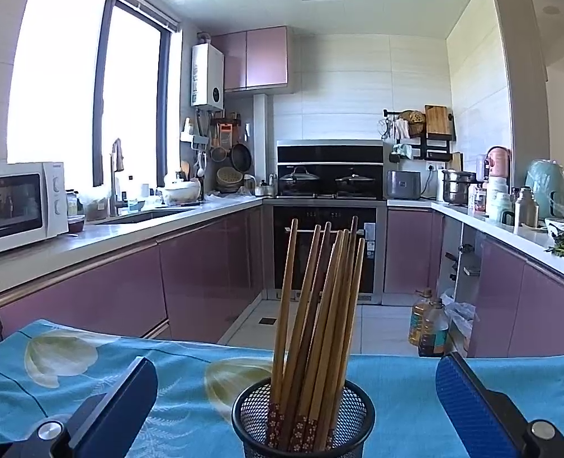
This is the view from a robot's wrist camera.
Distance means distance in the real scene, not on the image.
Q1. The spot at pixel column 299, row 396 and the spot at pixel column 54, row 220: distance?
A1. About 1.01 m.

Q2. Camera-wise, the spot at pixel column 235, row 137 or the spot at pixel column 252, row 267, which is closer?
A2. The spot at pixel column 252, row 267.

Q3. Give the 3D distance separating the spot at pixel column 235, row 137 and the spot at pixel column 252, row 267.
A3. About 1.23 m.

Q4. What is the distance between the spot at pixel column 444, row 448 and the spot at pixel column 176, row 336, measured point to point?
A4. About 1.25 m.

